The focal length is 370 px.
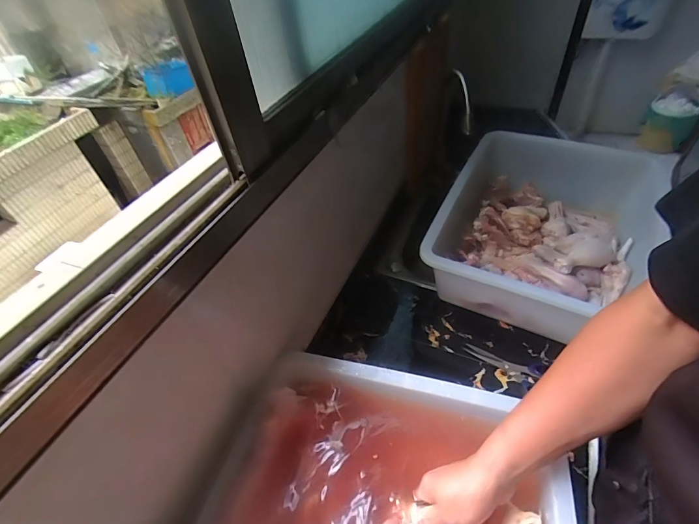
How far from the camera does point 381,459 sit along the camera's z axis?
1.523 feet

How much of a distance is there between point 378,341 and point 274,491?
31.8cm

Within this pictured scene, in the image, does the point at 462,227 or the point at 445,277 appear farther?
the point at 462,227

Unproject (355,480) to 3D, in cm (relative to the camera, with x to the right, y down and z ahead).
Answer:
(0.7, 27.1, 45.5)

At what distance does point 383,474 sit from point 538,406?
0.674ft

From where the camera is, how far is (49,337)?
0.942 feet

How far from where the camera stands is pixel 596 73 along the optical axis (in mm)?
1322

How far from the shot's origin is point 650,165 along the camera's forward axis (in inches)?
29.34

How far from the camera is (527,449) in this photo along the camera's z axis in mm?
369

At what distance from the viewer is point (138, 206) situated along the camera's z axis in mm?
445

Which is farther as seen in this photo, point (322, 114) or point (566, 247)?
point (566, 247)

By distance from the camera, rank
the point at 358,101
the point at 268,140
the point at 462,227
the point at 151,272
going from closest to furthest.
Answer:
the point at 151,272 < the point at 268,140 < the point at 358,101 < the point at 462,227

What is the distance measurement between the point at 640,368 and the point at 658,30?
5.027ft

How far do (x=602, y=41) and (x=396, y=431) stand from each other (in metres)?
1.487

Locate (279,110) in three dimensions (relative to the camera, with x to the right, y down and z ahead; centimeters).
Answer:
(-7.6, -16.5, 40.2)

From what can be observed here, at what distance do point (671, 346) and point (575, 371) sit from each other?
0.078 m

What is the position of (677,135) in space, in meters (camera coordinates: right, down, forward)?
(1.225, -0.474, 1.376)

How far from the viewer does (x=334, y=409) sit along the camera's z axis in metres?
0.511

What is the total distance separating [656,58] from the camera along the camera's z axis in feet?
4.483

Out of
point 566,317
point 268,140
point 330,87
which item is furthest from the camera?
point 566,317

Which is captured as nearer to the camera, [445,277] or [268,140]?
[268,140]

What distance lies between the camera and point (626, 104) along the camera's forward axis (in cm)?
148.1

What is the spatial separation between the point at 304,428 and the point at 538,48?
1004mm
